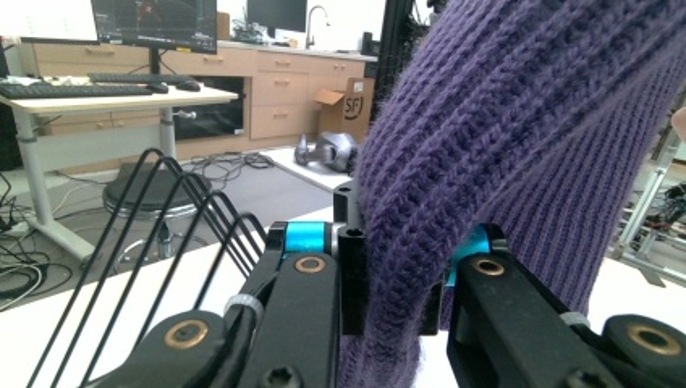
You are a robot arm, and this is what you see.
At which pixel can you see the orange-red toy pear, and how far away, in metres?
This image doesn't seem to have an orange-red toy pear in it.
Using depth, how far is the surface at (12, 92) from the surface at (437, 243)? Tell me briefly.
approx 1.51 m
Who's farther from the camera here, the surface at (54, 180) or the surface at (290, 78)? Tell me briefly.
Farther: the surface at (290, 78)
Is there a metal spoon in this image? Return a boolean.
false
Find the cardboard box and give the pixel.
(351, 105)
